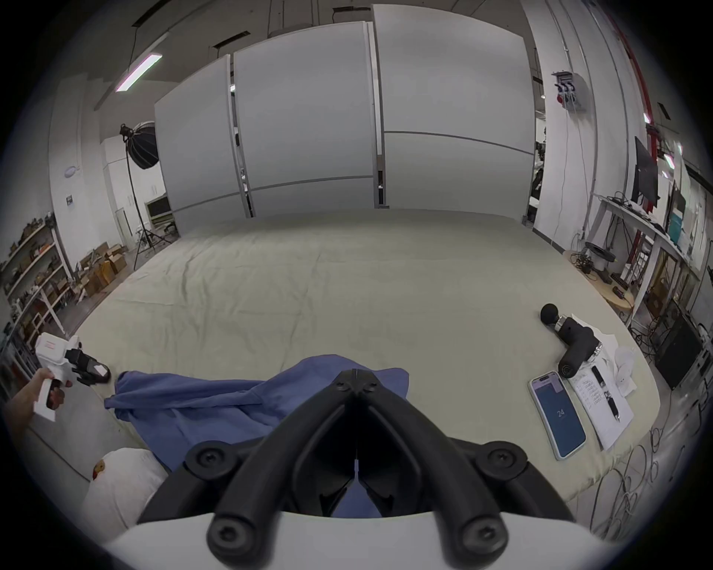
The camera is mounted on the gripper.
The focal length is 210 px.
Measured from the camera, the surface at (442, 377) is 29.1 cm away.
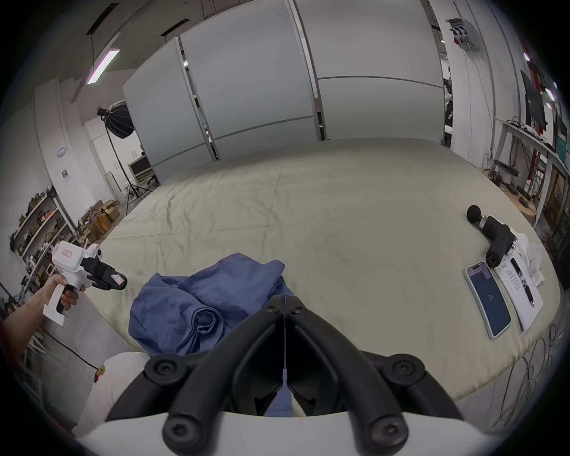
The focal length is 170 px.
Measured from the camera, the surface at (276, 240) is 38.1 cm away.
